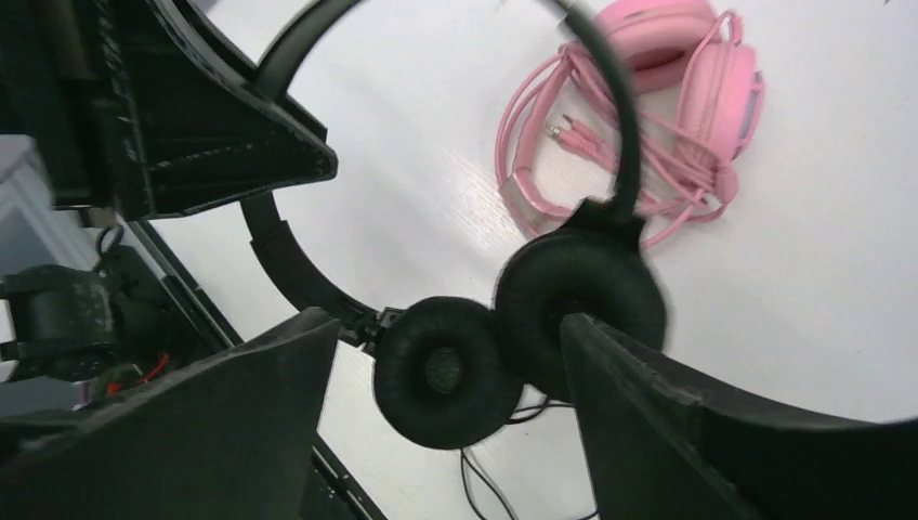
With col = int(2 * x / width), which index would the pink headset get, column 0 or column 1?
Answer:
column 1
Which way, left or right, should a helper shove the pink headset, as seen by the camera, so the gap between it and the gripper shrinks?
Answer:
left
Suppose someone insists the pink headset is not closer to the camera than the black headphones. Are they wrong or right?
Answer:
right
